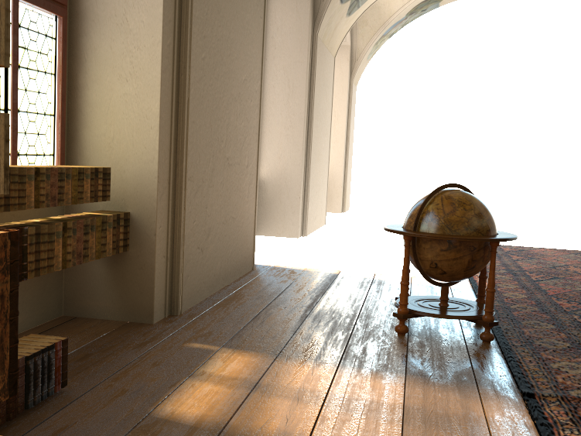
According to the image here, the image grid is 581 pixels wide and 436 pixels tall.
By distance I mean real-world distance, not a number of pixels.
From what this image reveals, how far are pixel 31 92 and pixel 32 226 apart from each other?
1.53 meters

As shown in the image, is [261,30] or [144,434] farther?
[261,30]

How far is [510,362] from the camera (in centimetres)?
558

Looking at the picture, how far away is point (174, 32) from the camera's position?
6442mm

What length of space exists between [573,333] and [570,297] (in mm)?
2120

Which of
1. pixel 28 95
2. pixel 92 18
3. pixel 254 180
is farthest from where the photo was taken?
pixel 254 180

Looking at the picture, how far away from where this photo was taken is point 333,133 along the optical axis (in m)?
21.7

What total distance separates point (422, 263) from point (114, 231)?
9.32 ft

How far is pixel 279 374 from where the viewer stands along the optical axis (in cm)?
506

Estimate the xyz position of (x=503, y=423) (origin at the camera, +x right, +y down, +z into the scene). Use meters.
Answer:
(1.34, 1.29, 4.28)

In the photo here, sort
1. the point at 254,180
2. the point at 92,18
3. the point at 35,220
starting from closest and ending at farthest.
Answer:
the point at 35,220 → the point at 92,18 → the point at 254,180

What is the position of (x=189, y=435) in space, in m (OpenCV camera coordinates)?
(-0.57, 1.23, 3.87)

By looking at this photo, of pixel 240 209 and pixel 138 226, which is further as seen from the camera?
pixel 240 209

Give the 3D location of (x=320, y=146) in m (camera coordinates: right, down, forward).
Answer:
(0.70, -1.63, 15.80)

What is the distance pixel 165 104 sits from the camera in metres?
6.35

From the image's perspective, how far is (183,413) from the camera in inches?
165

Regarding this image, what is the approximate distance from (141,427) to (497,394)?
250 centimetres

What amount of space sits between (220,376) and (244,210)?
14.4 feet

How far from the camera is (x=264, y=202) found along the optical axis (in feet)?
46.5

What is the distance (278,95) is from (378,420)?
1044 centimetres

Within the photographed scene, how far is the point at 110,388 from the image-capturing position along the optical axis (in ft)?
15.0

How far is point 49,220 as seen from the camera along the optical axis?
207 inches

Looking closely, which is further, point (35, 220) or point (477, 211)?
point (477, 211)
